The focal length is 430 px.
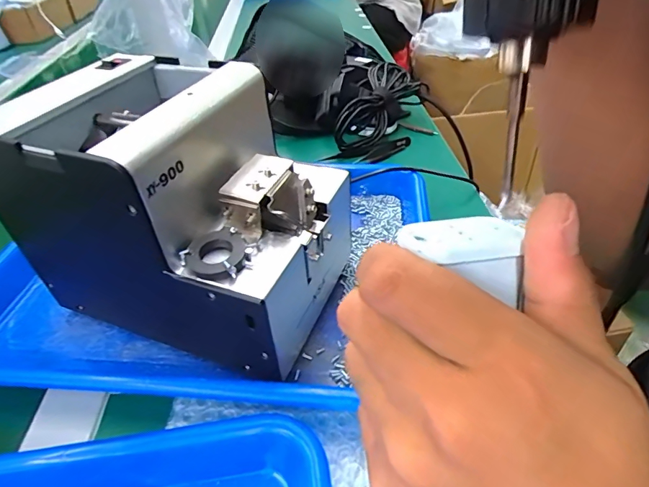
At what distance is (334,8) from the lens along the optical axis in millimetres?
1282

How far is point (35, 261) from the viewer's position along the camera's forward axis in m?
0.27

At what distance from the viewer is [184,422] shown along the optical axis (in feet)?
0.79

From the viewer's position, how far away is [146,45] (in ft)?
1.40

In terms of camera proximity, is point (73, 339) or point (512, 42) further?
point (73, 339)

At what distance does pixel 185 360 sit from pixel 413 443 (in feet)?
0.62

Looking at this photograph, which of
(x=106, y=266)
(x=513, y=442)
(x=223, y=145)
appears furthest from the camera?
(x=106, y=266)

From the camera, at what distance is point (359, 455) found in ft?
0.71

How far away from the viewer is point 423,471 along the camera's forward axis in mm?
119

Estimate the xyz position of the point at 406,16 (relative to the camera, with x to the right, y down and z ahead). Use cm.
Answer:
(32.3, -89.2, 168.8)

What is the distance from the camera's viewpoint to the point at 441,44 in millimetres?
1836

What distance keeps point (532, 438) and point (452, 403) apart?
0.065 feet

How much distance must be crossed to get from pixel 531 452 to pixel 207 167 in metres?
0.19

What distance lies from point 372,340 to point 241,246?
0.343 ft

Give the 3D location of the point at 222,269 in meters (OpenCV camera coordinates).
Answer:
(-0.049, 0.012, 0.206)

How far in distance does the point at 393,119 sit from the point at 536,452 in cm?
44.1

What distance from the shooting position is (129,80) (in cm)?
26.2

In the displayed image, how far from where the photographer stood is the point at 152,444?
0.21m

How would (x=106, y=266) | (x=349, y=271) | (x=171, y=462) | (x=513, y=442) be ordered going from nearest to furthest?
(x=513, y=442)
(x=171, y=462)
(x=106, y=266)
(x=349, y=271)

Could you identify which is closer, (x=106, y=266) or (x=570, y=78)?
(x=570, y=78)

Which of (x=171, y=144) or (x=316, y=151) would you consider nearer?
(x=171, y=144)

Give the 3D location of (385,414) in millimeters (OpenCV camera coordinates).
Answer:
(19, 53, 132)

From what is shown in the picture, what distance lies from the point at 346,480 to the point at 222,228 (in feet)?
0.48
